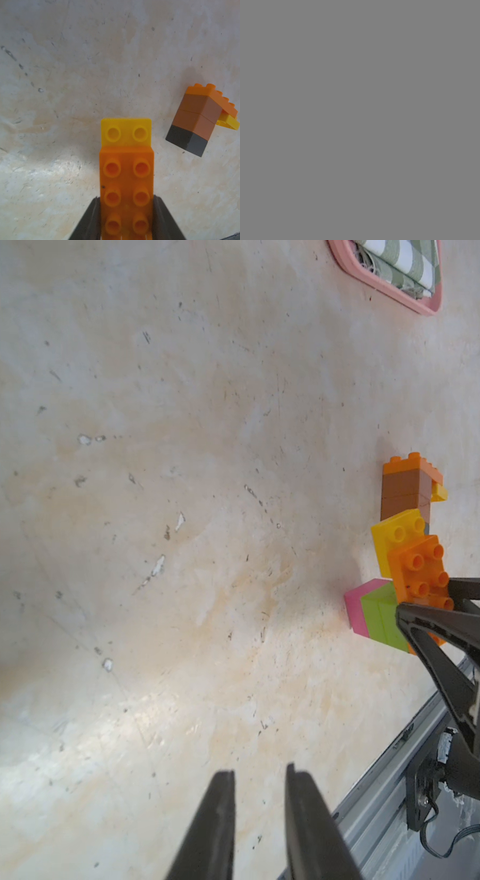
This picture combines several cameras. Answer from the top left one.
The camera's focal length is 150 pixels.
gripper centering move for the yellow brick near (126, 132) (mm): 2 left, then 44 up
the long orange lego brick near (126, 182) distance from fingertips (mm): 25
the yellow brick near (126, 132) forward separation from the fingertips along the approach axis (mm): 7
